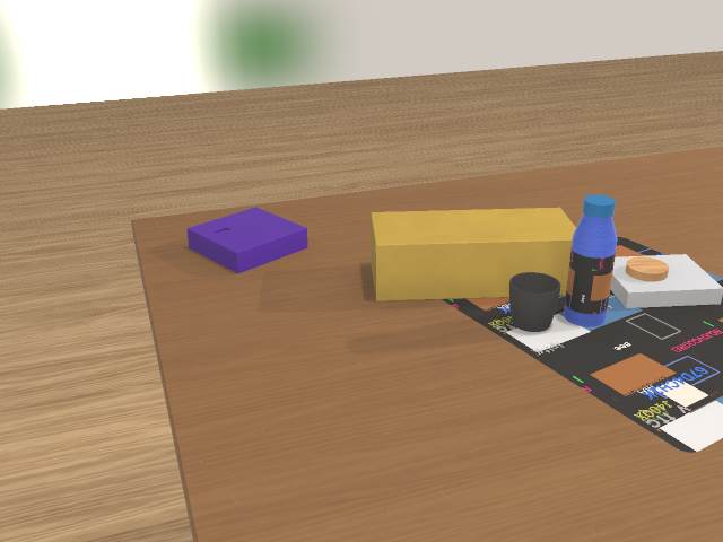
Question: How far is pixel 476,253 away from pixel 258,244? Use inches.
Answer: 10.4

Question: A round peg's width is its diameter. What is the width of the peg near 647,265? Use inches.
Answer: 1.7

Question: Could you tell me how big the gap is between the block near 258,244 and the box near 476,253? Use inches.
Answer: 3.7

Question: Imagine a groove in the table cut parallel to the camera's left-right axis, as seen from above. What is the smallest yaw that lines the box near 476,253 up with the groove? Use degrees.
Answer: 3

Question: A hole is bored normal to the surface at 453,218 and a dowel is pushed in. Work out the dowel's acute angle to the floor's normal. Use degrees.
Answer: 0

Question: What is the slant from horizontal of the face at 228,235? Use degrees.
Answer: 3

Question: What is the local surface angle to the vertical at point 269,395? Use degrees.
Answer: 90

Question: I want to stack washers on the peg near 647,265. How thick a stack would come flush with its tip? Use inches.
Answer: 0.4

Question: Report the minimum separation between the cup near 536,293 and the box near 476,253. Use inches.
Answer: 1.3

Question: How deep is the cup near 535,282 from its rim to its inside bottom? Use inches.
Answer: 1.6

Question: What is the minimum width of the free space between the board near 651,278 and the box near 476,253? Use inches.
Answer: 1.5

